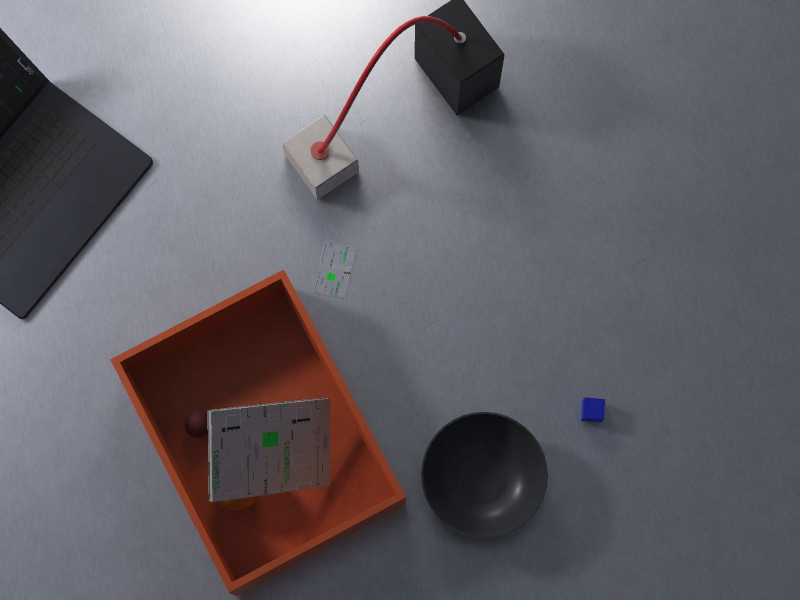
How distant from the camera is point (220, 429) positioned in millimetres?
2605

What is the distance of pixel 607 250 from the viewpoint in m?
2.814

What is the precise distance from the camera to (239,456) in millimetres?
2626

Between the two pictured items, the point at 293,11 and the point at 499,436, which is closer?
the point at 499,436

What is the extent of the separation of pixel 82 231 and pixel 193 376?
301 millimetres

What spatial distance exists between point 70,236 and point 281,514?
56.7 cm

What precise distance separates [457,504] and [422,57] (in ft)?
2.383

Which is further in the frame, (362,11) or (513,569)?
(362,11)

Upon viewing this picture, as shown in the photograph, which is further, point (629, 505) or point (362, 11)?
point (362, 11)

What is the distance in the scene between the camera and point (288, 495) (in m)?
2.727

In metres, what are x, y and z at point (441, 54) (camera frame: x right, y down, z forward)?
(0.065, -0.385, 2.717)

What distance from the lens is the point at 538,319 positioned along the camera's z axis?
2790 millimetres

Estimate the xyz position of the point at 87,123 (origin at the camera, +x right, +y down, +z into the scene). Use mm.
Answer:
(-514, -290, 2848)

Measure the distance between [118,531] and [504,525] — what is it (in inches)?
23.80

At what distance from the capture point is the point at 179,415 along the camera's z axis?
275.4 cm

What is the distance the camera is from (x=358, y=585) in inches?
106.28

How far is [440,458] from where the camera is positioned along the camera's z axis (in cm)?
271.8
